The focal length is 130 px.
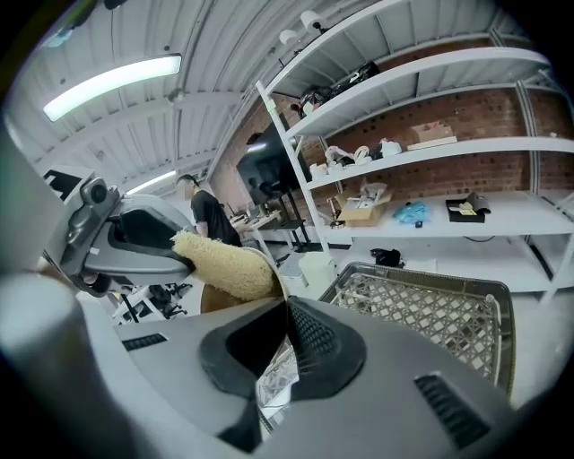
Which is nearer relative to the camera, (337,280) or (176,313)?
(337,280)

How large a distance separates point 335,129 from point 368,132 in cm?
29.7

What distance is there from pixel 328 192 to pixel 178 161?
353.9 centimetres

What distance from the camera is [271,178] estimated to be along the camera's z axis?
148.1cm

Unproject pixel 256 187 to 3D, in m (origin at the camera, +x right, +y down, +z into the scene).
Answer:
(-0.443, -0.579, 1.799)

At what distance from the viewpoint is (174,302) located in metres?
2.007

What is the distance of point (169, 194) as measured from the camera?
3.500 metres

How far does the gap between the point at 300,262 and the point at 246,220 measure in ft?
4.743

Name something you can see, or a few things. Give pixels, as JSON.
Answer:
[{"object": "tan bowl", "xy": [213, 301]}]

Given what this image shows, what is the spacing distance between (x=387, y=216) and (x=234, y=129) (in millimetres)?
2744

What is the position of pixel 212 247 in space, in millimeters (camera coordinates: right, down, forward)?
(-60, 14, 99)

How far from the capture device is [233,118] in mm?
1870

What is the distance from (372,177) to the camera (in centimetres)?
115.0

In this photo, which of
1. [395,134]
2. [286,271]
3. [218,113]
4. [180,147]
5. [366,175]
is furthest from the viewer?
[180,147]

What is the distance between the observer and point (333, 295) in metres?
0.459

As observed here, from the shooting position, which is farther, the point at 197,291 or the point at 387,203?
the point at 197,291

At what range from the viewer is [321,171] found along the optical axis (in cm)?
89.9

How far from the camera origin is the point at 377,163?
58.7 centimetres
